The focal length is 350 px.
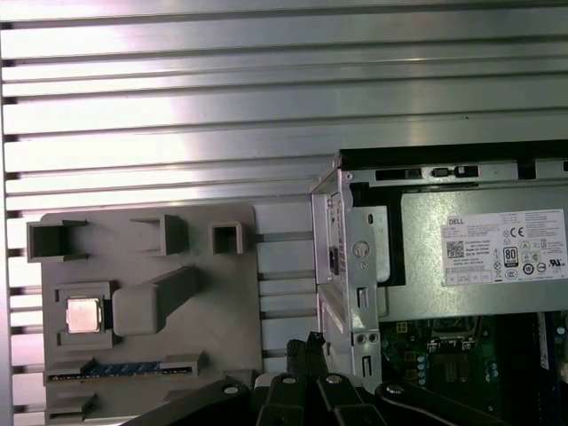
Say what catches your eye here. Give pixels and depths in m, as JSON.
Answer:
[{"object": "blue-green memory stick", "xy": [125, 367], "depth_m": 0.344}, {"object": "cpu", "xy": [84, 314], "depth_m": 0.342}]

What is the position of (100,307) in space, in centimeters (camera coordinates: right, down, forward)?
(-17.9, 8.8, 34.4)

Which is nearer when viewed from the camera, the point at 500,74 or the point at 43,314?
the point at 43,314

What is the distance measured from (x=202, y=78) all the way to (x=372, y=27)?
191mm

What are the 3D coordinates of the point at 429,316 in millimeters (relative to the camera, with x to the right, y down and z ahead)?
(88, 59, 210)

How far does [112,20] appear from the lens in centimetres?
37.3

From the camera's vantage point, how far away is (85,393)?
0.351 meters

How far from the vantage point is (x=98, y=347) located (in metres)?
0.342

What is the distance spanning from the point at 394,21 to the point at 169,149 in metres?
0.279

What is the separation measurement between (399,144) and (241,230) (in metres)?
0.192

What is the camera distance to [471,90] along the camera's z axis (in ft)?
1.238

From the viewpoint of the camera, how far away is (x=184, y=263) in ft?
1.181

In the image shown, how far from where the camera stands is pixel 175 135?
1.214 ft

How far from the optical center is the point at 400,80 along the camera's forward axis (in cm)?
37.6

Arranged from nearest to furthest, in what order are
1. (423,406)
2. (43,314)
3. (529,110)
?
(423,406), (43,314), (529,110)

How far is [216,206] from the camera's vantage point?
0.364 meters

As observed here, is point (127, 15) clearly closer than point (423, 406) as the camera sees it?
No

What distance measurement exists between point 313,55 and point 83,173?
0.275m
